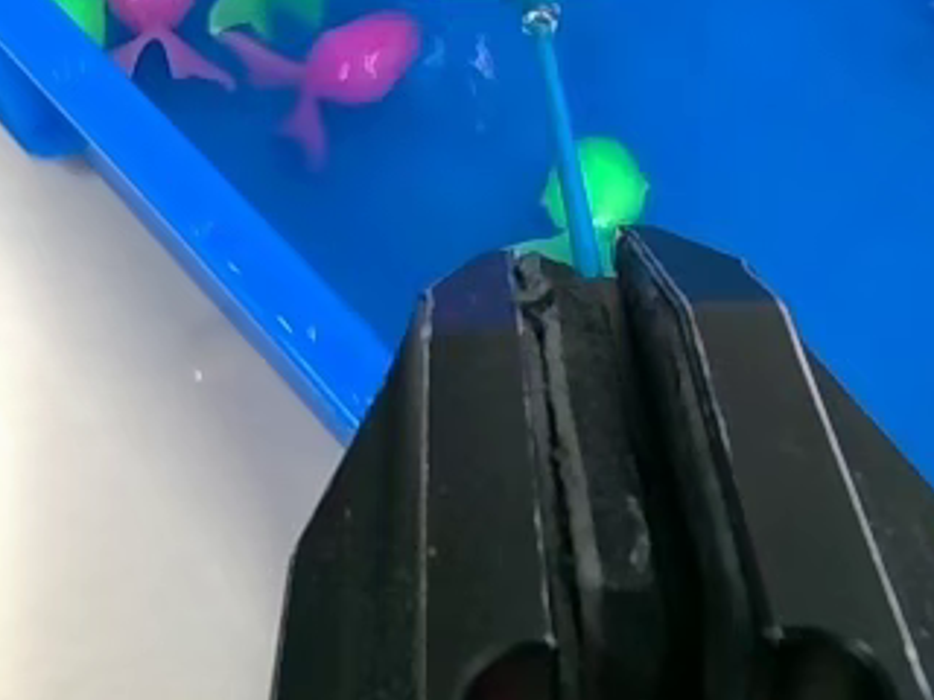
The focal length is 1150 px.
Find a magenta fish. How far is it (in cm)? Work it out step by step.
Pixel: (360, 59)
Opposite edges: (291, 87), (402, 11)
Size in pixels = √((402 - 291)² + (87 - 11)²) = 135 px
True size ≈ 2.8 cm
Distance = focal length × true size / size in pixels = 1150 × 2.8 / 135 = 23.9 cm
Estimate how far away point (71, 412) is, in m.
0.229
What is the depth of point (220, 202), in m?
0.167
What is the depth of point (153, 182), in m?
0.167
